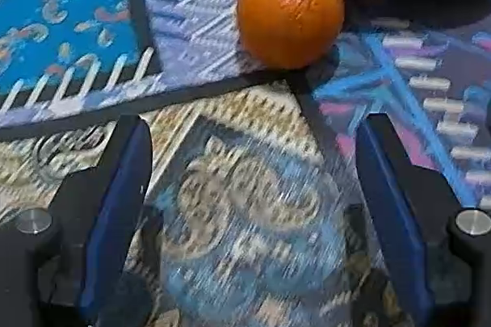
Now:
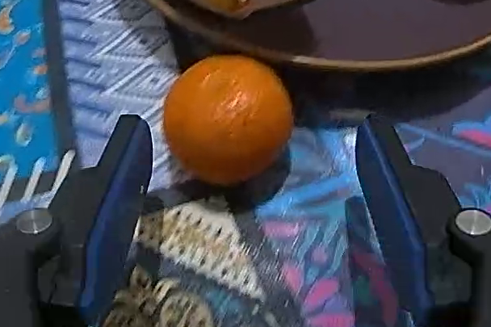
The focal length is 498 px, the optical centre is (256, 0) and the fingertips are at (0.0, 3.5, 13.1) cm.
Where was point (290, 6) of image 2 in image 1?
out of view
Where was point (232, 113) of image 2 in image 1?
out of view
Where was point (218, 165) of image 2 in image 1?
[284, 47]
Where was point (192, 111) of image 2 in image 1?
[262, 3]
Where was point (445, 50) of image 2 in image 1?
out of view
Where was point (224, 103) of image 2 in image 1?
out of view
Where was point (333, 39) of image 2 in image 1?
out of view
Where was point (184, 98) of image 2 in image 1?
out of view
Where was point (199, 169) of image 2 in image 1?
[265, 57]
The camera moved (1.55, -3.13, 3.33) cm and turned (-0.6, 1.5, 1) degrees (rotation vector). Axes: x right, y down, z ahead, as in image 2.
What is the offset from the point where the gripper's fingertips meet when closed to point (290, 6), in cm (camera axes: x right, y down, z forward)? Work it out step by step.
Same point in image 1: out of view, so can't triangulate
Estimated depth: about 18.0 cm
Right of the camera = (x - centre x) * depth / focal length = (290 - 256) * 18.0 / 498 = 1.2 cm
Down from the camera = (y - centre y) * depth / focal length = (6 - 0) * 18.0 / 498 = 0.2 cm
From the fingertips = (right, down, depth) - fingertips = (1.2, 0.2, 18.0) - (0.0, 3.5, 13.1) = (1.2, -3.3, 4.9) cm
Between the fingers? no
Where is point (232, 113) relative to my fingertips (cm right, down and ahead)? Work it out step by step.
Same point in image 1: out of view, so can't triangulate
Estimated depth: about 12.7 cm
Right of the camera = (x - centre x) * depth / focal length = (232 - 256) * 12.7 / 498 = -0.6 cm
Down from the camera = (y - centre y) * depth / focal length = (113 - 0) * 12.7 / 498 = 2.9 cm
From the fingertips = (right, down, depth) - fingertips = (-0.6, 2.9, 12.7) - (0.0, 3.5, 13.1) = (-0.6, -0.6, -0.4) cm
Between the fingers? yes
